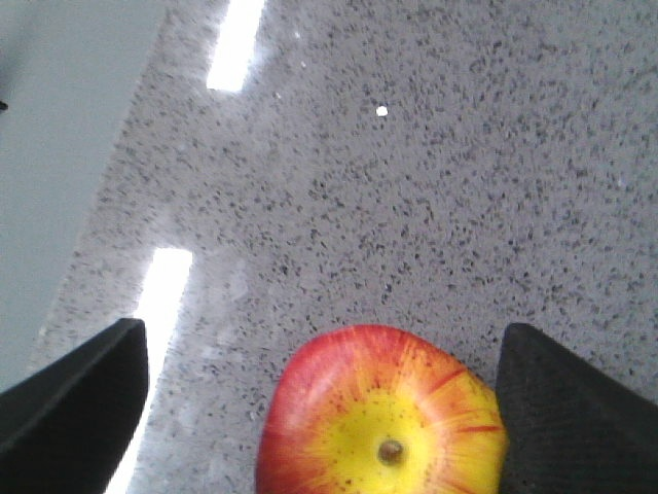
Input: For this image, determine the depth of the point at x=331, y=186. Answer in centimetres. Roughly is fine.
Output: 23cm
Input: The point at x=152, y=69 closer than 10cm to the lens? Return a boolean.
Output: False
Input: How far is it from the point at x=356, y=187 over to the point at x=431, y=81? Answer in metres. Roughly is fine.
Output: 0.07m
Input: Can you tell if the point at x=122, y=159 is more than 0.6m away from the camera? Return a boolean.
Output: False
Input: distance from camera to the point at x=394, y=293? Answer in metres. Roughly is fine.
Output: 0.20m
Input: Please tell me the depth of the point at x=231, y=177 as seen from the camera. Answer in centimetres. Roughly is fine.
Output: 23cm
